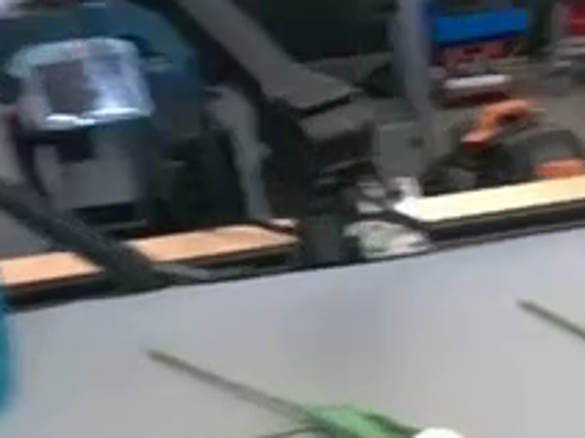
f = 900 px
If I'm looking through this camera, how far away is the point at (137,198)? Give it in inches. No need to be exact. Its depth is about 119 inches.
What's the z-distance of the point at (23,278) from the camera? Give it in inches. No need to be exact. Roughly 33 inches.
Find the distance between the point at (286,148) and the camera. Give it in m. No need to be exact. 0.73 meters or so.
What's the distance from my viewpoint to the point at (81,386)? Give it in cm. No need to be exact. Approximately 68 centimeters.
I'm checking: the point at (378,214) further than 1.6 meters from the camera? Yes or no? no
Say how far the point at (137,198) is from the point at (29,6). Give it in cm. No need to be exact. About 63 centimeters, straight-line.
